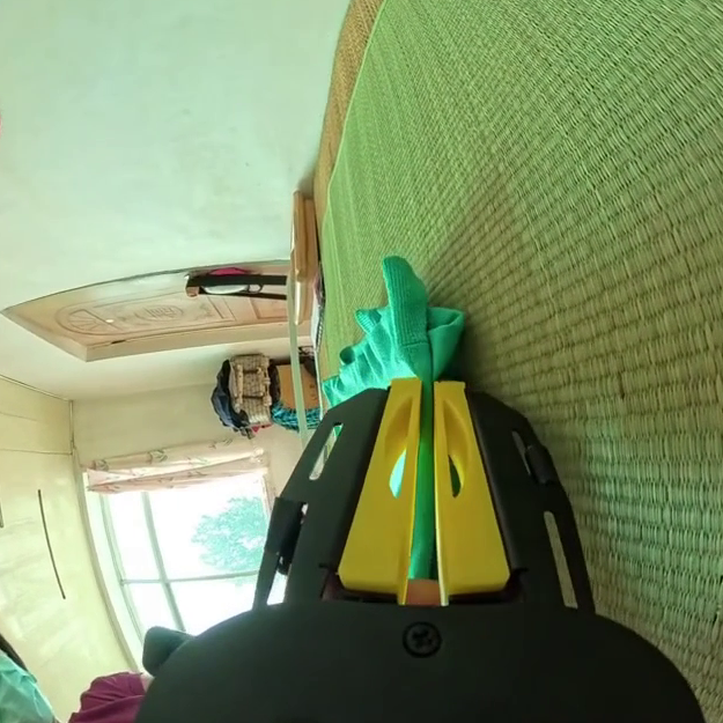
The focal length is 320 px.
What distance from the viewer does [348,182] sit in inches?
20.72

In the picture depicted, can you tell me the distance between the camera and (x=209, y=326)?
2.308 metres

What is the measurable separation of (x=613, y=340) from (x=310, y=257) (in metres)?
0.964

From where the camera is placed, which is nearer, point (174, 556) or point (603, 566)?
point (603, 566)

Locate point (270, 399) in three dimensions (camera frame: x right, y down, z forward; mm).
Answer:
(-757, 300, 2631)

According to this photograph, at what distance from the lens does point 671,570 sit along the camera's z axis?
59 mm

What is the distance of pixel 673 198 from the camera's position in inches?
2.42

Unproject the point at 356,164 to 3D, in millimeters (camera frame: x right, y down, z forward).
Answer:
(-18, -309, 467)

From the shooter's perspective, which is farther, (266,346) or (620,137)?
(266,346)

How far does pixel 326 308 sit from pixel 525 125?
32.78 inches

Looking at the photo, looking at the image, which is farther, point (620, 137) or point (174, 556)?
point (174, 556)

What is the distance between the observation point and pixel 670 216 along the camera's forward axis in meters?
0.064

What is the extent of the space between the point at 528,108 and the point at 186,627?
4918 millimetres

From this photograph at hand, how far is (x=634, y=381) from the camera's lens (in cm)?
8.4

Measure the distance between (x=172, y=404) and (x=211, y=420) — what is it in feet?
1.553

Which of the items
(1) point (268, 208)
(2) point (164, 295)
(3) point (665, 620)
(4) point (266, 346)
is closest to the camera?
(3) point (665, 620)

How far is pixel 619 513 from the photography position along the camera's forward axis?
0.282ft

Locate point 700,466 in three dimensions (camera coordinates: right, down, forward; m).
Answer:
(0.098, 0.029, 0.057)

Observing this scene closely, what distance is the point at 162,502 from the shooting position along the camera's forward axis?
318.1 centimetres

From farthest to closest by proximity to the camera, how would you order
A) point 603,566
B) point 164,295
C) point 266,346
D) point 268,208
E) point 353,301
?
1. point 266,346
2. point 164,295
3. point 268,208
4. point 353,301
5. point 603,566

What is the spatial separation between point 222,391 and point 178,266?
1.338 meters

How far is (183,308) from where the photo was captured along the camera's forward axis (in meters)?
1.876

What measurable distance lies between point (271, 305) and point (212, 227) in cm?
92.8
